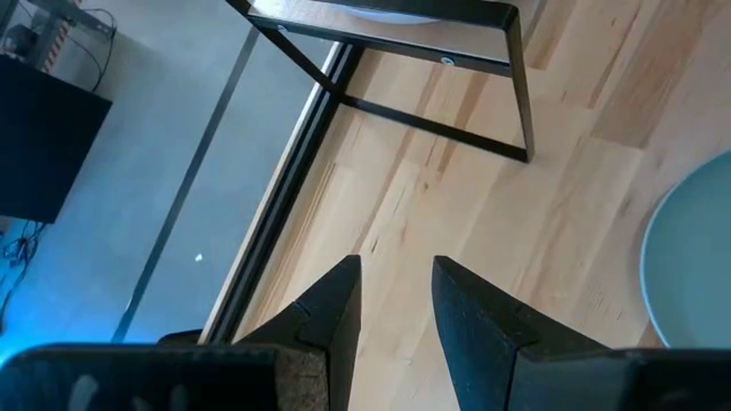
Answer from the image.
How far must I translate sideways so my jaws align with the pale blue-green plate at (x=687, y=244)? Roughly is fine.
Answer: right: 203 millimeters
How much more must the gripper move forward for its fingers to be level with the pale blue-green plate at (x=687, y=244)? Roughly is fine.
Answer: 126 millimeters
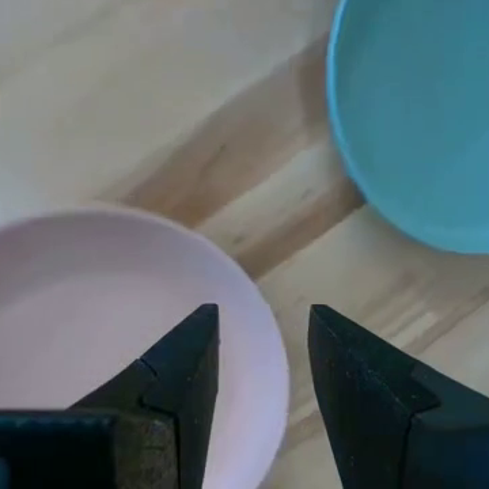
How far must I translate sideways so my jaws align with the pale blue-green plate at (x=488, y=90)? Roughly is fine.
Answer: right: 135 millimeters
How much more must the gripper move forward for its fingers to be level with the pale blue-green plate? Roughly is fine.
Answer: 165 millimeters
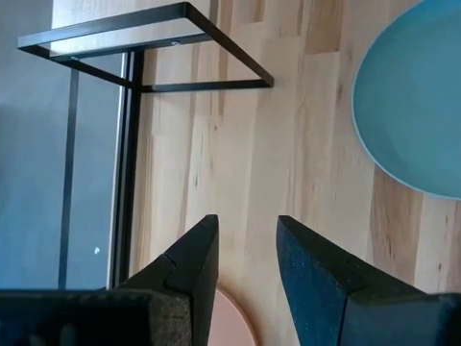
How far must I translate sideways so my jaws align with the pale blue-green plate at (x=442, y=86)? Roughly is fine.
Answer: right: 193 millimeters
How much more must the gripper move forward for its fingers to be level with the pale blue-green plate? Roughly is fine.
Answer: 202 millimeters
